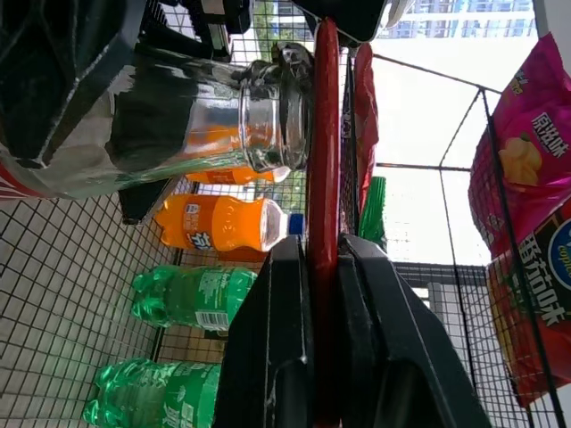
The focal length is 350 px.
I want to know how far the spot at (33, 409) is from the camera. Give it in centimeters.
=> 22.5
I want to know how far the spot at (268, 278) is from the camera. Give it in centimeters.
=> 7.1
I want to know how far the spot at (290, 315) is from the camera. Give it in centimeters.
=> 6.2
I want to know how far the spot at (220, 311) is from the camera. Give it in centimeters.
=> 31.2
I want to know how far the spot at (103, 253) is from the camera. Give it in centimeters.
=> 29.2
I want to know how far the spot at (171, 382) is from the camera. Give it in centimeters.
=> 26.9
